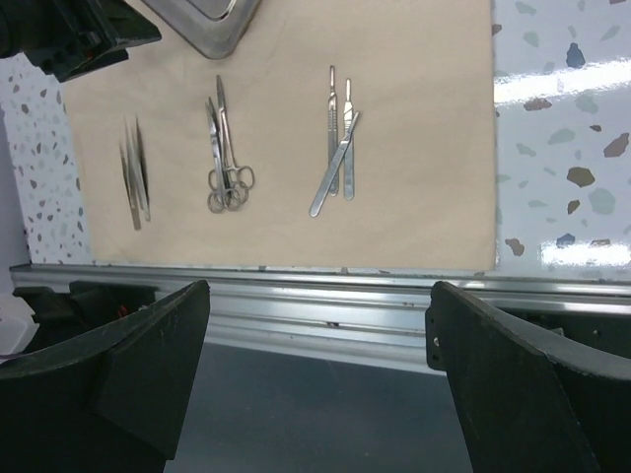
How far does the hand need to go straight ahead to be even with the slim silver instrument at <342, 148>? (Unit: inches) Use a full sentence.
Along the tool axis, the slim silver instrument at <342, 148> sits beyond the tool tip by 10.3 in.
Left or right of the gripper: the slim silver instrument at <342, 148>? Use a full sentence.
Measured against the claw, the slim silver instrument at <342, 148> lies right.
